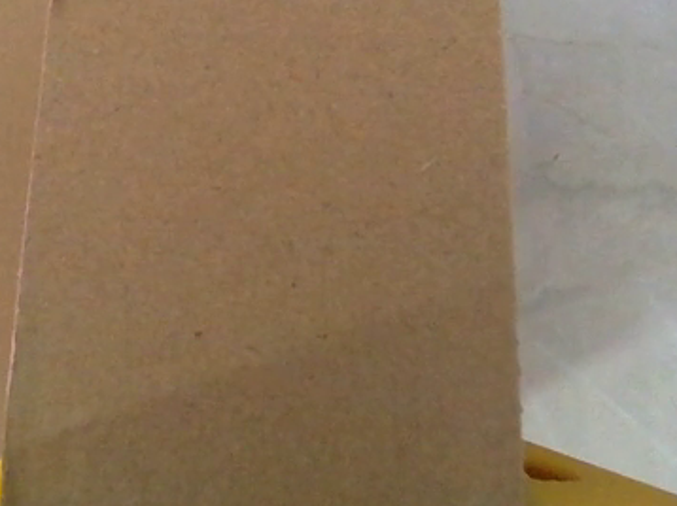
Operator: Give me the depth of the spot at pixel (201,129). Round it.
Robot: 8 centimeters
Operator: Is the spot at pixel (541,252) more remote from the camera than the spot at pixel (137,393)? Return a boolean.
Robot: true
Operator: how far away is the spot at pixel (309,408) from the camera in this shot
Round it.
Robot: 7 centimeters
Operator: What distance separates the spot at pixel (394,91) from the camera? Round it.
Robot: 8 centimeters
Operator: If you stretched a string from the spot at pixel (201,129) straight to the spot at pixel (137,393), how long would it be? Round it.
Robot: 3 centimeters
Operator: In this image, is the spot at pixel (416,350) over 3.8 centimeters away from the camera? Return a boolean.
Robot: true
